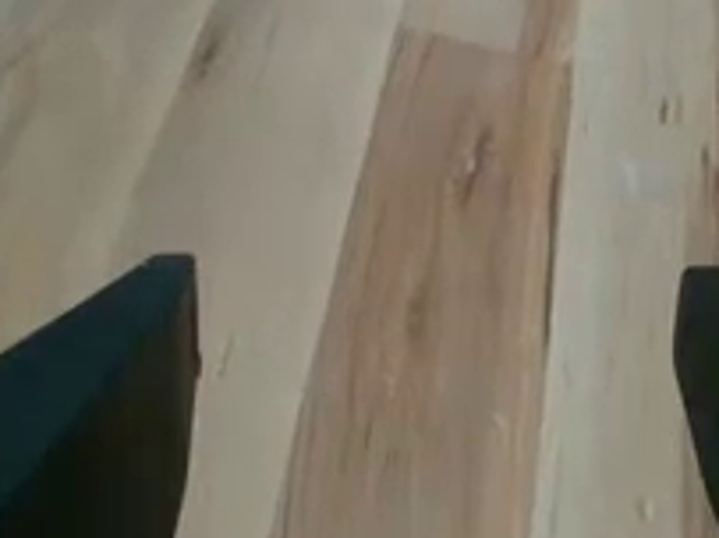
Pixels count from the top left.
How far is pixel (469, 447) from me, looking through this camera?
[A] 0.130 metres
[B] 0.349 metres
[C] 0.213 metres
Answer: [C] 0.213 metres
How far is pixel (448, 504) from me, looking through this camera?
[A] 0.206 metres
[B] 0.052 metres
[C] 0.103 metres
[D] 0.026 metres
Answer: [A] 0.206 metres
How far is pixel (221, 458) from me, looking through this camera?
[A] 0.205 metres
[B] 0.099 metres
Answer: [A] 0.205 metres
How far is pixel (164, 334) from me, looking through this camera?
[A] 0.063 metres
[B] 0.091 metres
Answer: [B] 0.091 metres
